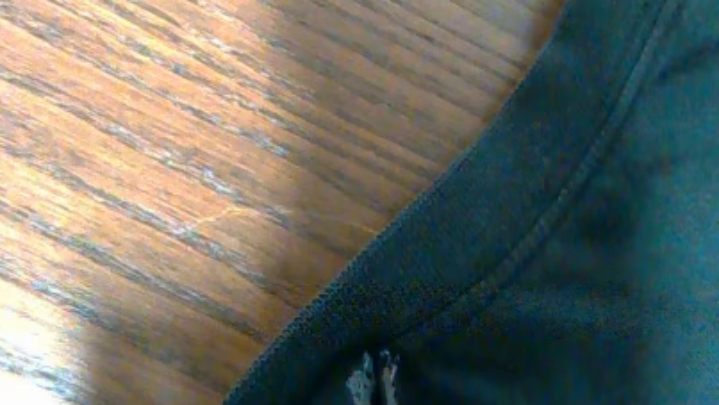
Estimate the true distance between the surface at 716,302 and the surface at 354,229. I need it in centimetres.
Close to 7.6 cm.
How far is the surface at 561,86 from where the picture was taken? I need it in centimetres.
The surface at 561,86 sits about 11.5 cm away.
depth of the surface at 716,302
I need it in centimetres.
Maybe 11.6 cm.
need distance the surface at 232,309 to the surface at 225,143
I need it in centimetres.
Close to 2.9 cm.
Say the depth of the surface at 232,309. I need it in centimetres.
It's 9.8 cm away.
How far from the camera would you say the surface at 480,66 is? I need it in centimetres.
It's roughly 11.3 cm from the lens.
